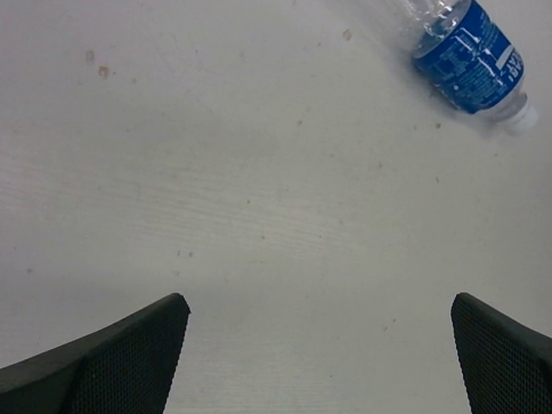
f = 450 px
The depth of the bottle at x=425, y=16 is 32.8 centimeters.
Laterally, the bottle at x=425, y=16 lies away from the gripper tips by 7.5 centimeters to the right.
